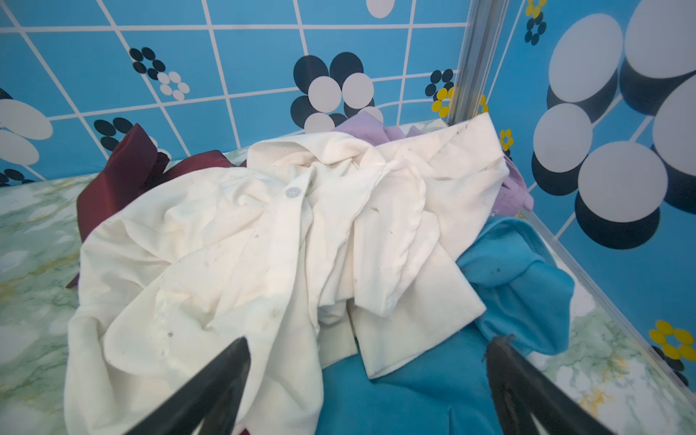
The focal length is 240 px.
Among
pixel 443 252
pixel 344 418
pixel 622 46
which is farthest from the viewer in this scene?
pixel 622 46

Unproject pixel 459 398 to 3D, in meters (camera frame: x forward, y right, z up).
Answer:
(0.155, 0.060, -0.112)

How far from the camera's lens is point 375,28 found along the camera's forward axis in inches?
14.45

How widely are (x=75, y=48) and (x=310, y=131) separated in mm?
307

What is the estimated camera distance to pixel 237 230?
0.601 ft

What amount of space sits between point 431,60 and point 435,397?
44.2 centimetres

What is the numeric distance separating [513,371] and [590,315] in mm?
218

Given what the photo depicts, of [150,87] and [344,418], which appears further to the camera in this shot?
[150,87]

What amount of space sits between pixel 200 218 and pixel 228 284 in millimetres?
82

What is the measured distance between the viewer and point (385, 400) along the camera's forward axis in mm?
148

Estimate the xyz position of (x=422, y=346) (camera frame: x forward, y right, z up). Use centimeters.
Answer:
(16.6, 4.0, -8.6)

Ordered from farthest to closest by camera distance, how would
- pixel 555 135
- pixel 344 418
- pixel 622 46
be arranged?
pixel 555 135, pixel 622 46, pixel 344 418

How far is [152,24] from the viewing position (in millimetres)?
310

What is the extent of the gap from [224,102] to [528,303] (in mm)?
457

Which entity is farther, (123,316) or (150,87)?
(150,87)

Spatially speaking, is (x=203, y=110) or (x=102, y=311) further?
(x=203, y=110)

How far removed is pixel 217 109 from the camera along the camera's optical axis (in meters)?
0.389

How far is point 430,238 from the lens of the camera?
175 millimetres

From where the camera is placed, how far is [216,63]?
35.1 cm

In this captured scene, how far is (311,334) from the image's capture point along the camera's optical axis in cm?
15.0

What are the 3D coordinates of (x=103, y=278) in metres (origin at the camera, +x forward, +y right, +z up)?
(0.184, -0.198, -0.048)

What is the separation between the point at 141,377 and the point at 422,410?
0.191 metres

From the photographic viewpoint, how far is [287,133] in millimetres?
441
